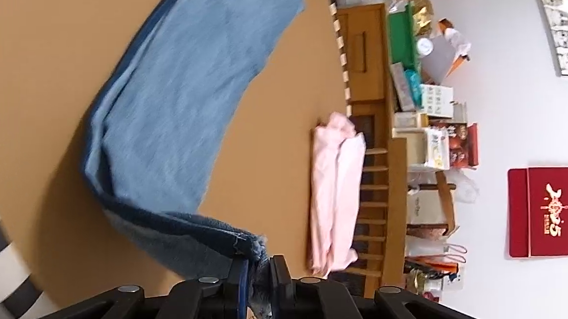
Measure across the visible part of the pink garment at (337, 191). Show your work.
Real size: about 30.6 cm
Edge pixels: (334, 270), (340, 114)
Apparent size = sqrt((340 - 334)^2 + (270 - 114)^2) = 156 px
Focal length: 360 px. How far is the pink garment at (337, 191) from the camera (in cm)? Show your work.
Distance from the camera = focal length * real size / apparent size = 360 * 30.6 / 156 = 70.6 cm
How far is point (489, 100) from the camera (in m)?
1.358
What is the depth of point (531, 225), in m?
1.202
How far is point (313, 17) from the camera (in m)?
0.707
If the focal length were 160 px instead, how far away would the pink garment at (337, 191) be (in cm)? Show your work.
Distance from the camera = focal length * real size / apparent size = 160 * 30.6 / 156 = 31.4 cm
